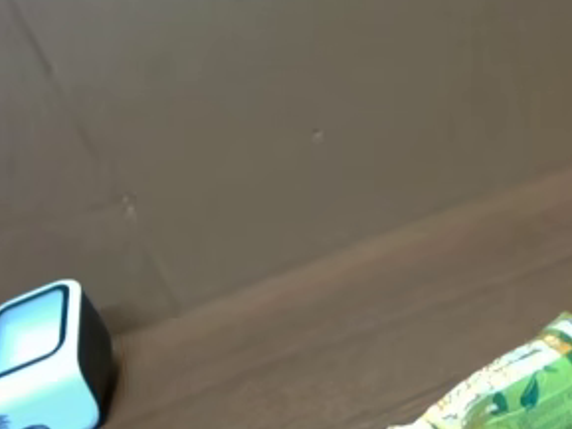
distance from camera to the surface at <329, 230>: 64.9cm
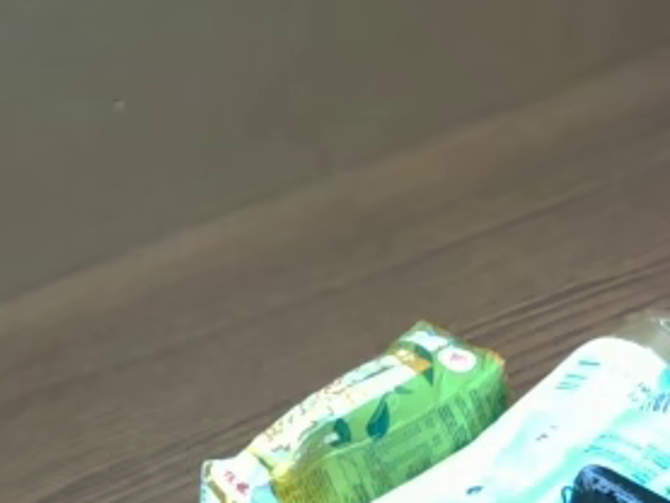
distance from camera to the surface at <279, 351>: 45.4cm
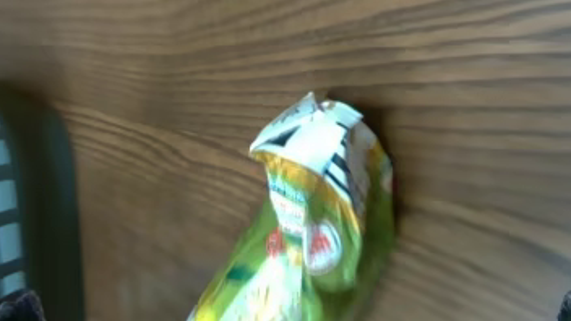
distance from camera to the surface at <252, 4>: 22.4cm
